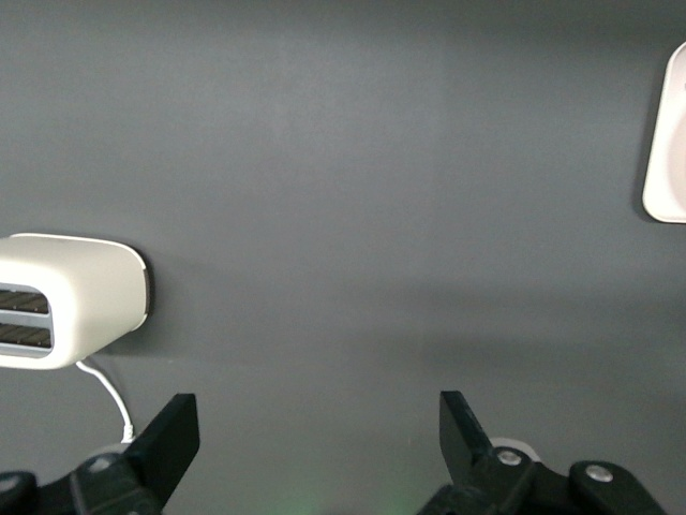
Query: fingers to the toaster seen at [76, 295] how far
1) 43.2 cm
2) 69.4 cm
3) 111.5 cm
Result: 1)
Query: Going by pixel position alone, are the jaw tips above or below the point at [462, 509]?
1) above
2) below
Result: 1)
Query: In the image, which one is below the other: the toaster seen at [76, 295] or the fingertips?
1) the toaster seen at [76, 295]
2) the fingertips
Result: 2)
